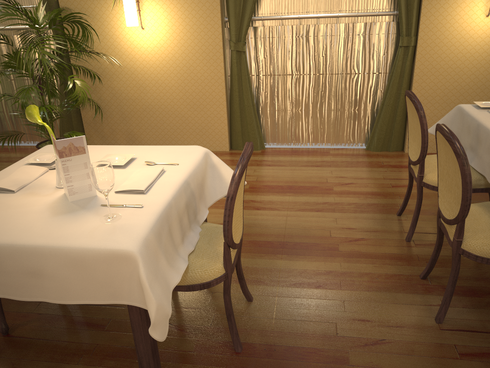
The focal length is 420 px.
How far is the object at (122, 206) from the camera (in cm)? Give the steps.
Edge pixels: (100, 205), (143, 206)
Real size ~ 17.4 cm
Size in the image = sqrt((143 - 100)**2 + (206 - 205)**2) = 43 px
Distance from the camera = focal length * real size / size in the image = 420 * 17.4 / 43 = 170.0 cm
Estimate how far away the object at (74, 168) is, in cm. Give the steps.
Edge pixels: (68, 137), (80, 199)
Real size ~ 26.6 cm
Size in the image = sqrt((80 - 68)**2 + (199 - 137)**2) = 63 px
Distance from the camera = focal length * real size / size in the image = 420 * 26.6 / 63 = 177.3 cm
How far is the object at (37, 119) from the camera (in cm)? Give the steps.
Edge pixels: (28, 105), (63, 186)
Real size ~ 40.0 cm
Size in the image = sqrt((63 - 28)**2 + (186 - 105)**2) = 88 px
Distance from the camera = focal length * real size / size in the image = 420 * 40.0 / 88 = 190.9 cm
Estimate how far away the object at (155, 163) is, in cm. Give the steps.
Edge pixels: (144, 162), (178, 164)
Real size ~ 17.4 cm
Size in the image = sqrt((178 - 144)**2 + (164 - 162)**2) = 34 px
Distance from the camera = focal length * real size / size in the image = 420 * 17.4 / 34 = 214.9 cm
